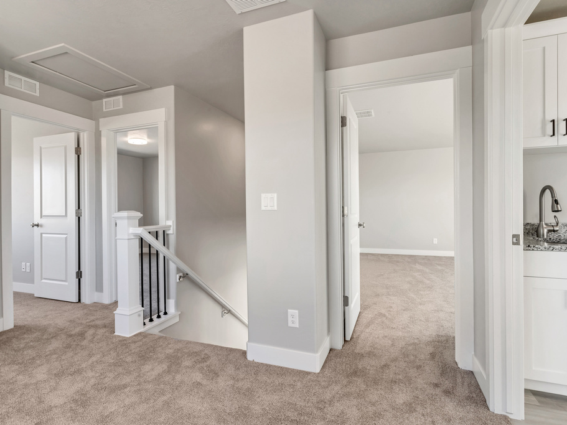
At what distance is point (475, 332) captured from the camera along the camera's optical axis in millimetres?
2064

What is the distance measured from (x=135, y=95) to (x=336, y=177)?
2.57m

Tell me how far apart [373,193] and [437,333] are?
5.21m

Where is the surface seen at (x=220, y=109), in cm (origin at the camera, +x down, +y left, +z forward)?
(-141, 86, 434)

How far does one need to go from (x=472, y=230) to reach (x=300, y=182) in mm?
1174

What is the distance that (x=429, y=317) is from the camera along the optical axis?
313 centimetres

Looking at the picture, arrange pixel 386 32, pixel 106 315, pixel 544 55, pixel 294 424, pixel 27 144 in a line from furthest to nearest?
pixel 27 144 > pixel 106 315 > pixel 386 32 > pixel 544 55 > pixel 294 424

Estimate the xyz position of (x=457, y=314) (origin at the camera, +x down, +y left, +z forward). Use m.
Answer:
(0.70, -1.19, 2.18)

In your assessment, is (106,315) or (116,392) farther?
(106,315)

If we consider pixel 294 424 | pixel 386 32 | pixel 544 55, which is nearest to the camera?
pixel 294 424

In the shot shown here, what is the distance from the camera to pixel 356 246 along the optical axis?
2.98 meters

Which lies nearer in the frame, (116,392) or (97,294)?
(116,392)

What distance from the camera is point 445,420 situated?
5.20ft

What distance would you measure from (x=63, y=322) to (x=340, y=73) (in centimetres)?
330

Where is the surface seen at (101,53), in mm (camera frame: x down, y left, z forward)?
(-1322, 1519, 2615)

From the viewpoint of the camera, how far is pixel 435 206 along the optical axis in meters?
7.12

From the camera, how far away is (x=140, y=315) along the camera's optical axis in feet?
8.98

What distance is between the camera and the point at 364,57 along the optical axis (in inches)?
92.9

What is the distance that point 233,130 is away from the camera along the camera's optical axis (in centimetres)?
481

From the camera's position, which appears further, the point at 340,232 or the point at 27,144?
the point at 27,144

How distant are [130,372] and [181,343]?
1.60 feet

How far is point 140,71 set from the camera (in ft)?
9.76

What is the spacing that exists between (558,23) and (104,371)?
3.44 meters
